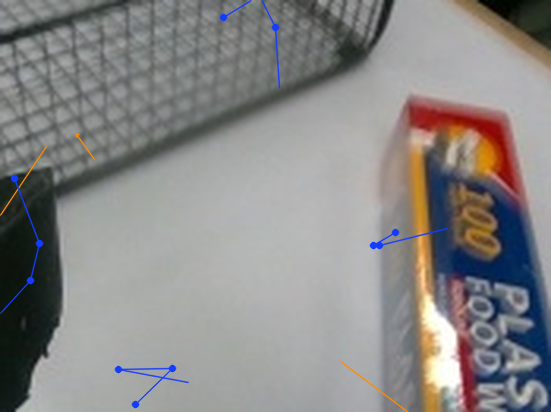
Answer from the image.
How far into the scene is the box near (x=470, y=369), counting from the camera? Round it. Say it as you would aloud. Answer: twenty-five centimetres
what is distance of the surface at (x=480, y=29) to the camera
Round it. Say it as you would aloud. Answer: forty-nine centimetres
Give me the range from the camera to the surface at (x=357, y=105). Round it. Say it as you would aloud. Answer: forty-two centimetres
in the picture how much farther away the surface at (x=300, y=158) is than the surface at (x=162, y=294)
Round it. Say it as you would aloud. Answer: seven centimetres
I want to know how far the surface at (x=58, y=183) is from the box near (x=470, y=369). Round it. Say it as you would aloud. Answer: twenty-one centimetres
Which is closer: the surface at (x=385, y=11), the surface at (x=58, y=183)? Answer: the surface at (x=58, y=183)
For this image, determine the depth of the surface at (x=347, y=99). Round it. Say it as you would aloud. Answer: forty-two centimetres
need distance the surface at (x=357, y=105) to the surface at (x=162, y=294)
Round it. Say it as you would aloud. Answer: eighteen centimetres
